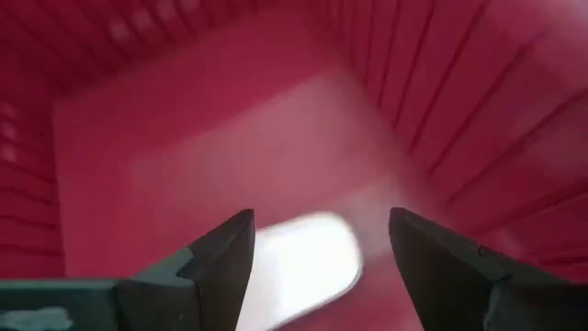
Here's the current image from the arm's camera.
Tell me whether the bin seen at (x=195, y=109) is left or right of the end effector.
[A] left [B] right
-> A
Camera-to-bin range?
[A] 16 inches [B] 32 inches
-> A
